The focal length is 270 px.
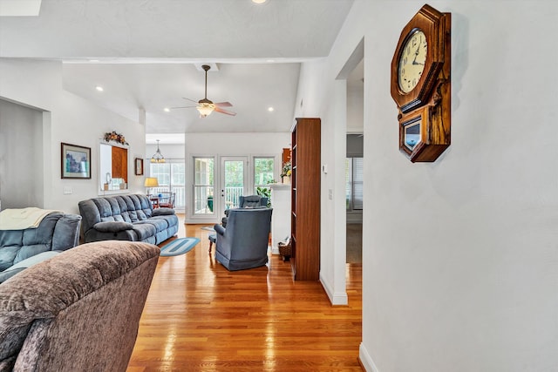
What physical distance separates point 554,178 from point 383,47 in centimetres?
123

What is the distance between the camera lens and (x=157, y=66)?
5281mm

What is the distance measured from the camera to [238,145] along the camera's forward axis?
7996 mm

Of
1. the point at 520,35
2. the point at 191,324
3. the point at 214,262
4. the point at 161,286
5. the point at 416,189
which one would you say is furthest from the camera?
the point at 214,262

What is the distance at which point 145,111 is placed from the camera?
6.78m

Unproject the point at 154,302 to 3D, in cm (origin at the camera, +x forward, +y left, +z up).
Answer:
(277, 129, -122)

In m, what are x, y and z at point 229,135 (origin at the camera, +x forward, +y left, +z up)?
(8.00, 1.48, 1.52)

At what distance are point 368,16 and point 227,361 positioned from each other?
2580 millimetres

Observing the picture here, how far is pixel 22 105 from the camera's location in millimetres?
3619

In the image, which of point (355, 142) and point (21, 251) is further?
point (355, 142)

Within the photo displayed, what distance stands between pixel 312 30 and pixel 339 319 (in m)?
2.72

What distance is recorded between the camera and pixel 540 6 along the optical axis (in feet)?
2.07

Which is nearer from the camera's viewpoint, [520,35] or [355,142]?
[520,35]

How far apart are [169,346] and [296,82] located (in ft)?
17.8

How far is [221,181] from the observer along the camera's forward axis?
799cm

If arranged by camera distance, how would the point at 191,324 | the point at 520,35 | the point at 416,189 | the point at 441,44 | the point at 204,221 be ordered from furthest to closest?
the point at 204,221 → the point at 191,324 → the point at 416,189 → the point at 441,44 → the point at 520,35

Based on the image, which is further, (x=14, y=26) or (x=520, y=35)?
(x=14, y=26)

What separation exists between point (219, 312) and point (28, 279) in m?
2.14

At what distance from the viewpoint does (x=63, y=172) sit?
4090mm

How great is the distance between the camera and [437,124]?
96 centimetres

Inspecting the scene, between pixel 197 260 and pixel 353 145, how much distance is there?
4070mm

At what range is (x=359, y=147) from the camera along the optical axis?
240 inches

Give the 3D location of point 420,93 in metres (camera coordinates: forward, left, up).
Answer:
(1.00, -0.54, 0.35)
